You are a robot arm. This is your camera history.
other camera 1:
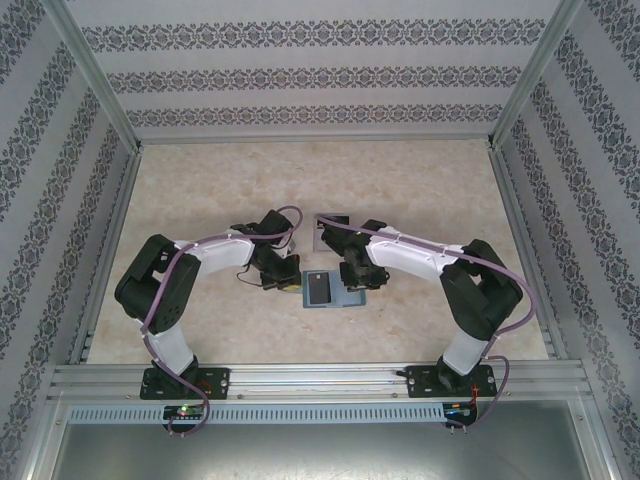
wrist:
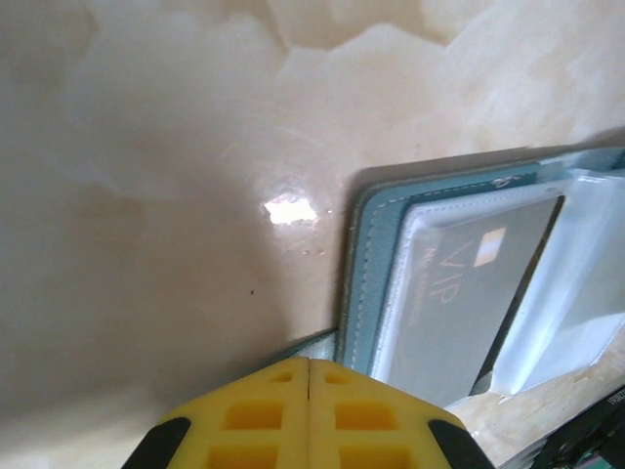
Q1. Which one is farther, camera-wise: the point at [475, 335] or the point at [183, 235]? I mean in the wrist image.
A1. Looking at the point at [475, 335] and the point at [183, 235], the one further back is the point at [475, 335].

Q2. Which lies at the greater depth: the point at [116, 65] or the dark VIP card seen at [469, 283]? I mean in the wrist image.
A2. Between the point at [116, 65] and the dark VIP card seen at [469, 283], the more distant from the lens is the dark VIP card seen at [469, 283].

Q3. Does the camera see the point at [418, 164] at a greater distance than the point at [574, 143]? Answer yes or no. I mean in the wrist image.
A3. No.

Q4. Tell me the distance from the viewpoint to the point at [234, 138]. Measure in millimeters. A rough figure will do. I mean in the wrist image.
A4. The estimated depth of the point at [234, 138] from the camera is 64 millimeters.

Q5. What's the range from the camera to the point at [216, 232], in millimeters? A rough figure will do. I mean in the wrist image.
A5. From where the picture was taken, the point at [216, 232] is about 71 millimeters away.

